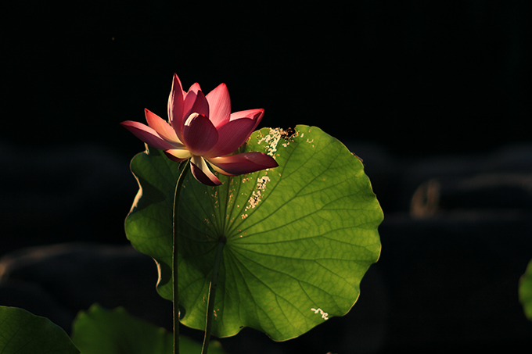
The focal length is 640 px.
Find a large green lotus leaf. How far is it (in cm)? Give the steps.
Position in the image: (264, 234)
Edges: (131, 241), (382, 219)
Apparent span = √((382 - 131)² + (241 - 219)²) = 252 px
Physical span ≈ 40.2 cm
Distance from the camera = focal length · physical span / apparent span = 640 · 40.2 / 252 = 102.1 cm
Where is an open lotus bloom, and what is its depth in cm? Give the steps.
Position in the image: (203, 132)
Edges: (125, 121), (277, 165)
Apparent span = √((277 - 125)² + (165 - 121)²) = 158 px
Physical span ≈ 19.8 cm
Distance from the camera = focal length · physical span / apparent span = 640 · 19.8 / 158 = 80.2 cm
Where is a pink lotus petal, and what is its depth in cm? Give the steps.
Position in the image: (242, 163)
Edges: (211, 165), (274, 161)
Apparent span = √((274 - 211)² + (165 - 161)²) = 63 px
Physical span ≈ 7.7 cm
Distance from the camera = focal length · physical span / apparent span = 640 · 7.7 / 63 = 78.2 cm
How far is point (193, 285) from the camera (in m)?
1.069
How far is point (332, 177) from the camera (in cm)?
99.7
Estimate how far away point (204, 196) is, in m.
1.008
